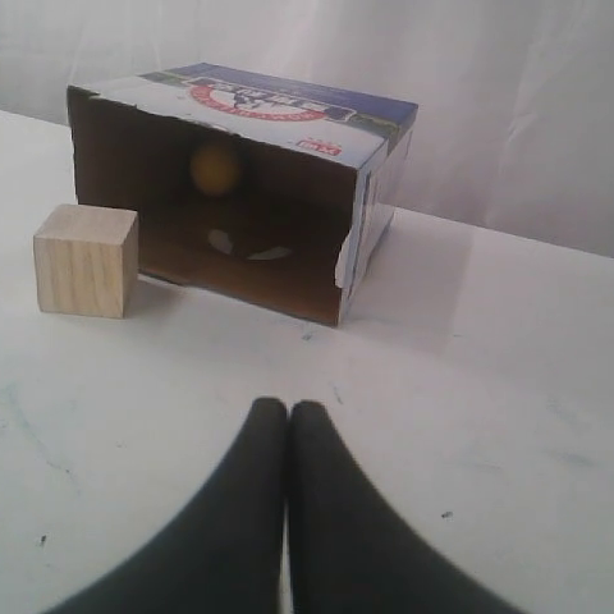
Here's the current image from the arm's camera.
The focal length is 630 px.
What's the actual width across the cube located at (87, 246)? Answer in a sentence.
Width-wise, the cube located at (87, 246) comes in at 0.071 m.
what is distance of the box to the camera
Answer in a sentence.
The box is at a depth of 0.595 m.
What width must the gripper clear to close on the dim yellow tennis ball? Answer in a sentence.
The estimated width of the dim yellow tennis ball is 0.051 m.
